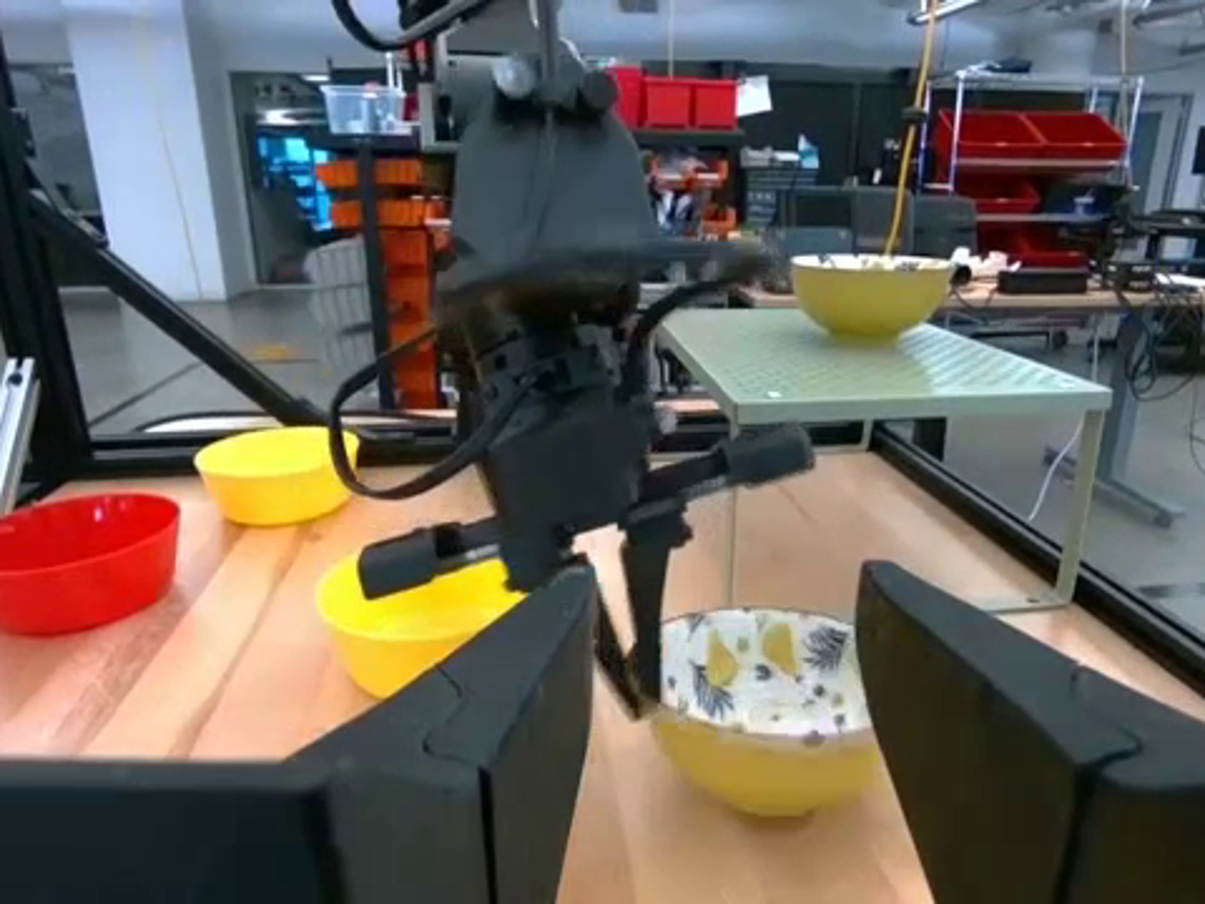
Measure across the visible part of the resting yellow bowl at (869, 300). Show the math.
Physical span ~ 10.2 cm
Edge pixels: (797, 297), (942, 297)
Apparent span = 942 - 797 = 145 px
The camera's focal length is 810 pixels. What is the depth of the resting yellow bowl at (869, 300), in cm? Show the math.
Distance = focal length * physical span / apparent span = 810 * 10.2 / 145 = 57.0 cm
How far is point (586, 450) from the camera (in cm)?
29.1
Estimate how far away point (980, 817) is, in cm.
7.3
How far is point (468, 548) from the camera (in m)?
0.332
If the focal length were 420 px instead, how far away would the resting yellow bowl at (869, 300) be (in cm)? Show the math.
Distance = focal length * physical span / apparent span = 420 * 10.2 / 145 = 29.5 cm
